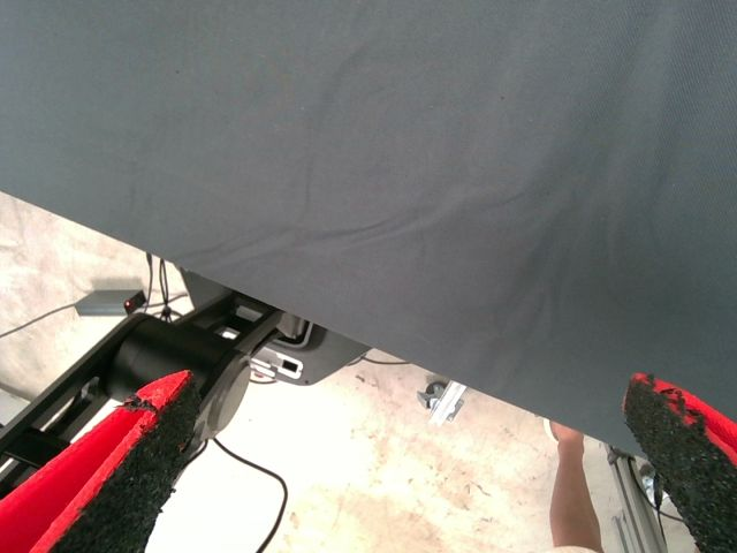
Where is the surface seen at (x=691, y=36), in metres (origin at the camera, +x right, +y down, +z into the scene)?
(0.149, -0.110, 0.207)

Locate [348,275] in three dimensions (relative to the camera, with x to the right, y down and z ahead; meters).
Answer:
(-0.019, 0.004, 0.301)

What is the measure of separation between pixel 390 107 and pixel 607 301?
0.177 metres

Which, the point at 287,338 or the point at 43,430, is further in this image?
the point at 287,338

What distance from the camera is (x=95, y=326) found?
1756 mm

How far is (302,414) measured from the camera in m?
1.759

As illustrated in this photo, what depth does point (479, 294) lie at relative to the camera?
0.289 meters

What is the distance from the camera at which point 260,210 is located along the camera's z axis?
0.291m

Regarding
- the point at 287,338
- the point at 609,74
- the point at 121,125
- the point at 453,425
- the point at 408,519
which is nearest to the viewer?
the point at 609,74

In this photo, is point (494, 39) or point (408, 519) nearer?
point (494, 39)

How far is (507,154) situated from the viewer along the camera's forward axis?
0.248 metres

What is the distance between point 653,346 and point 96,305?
1.802 metres

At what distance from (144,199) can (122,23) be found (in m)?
0.108

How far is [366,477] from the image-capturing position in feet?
5.993

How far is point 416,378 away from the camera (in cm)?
158.5

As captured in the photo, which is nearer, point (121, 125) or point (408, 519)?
point (121, 125)

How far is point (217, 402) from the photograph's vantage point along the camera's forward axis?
1.883ft

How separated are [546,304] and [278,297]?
0.602 feet

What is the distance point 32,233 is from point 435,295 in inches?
74.80

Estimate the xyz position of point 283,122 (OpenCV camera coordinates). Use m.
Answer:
(-0.055, -0.088, 0.264)

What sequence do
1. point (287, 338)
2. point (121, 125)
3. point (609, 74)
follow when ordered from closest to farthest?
1. point (609, 74)
2. point (121, 125)
3. point (287, 338)

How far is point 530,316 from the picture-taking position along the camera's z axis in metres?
0.288

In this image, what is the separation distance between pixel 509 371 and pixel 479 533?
187.5 cm
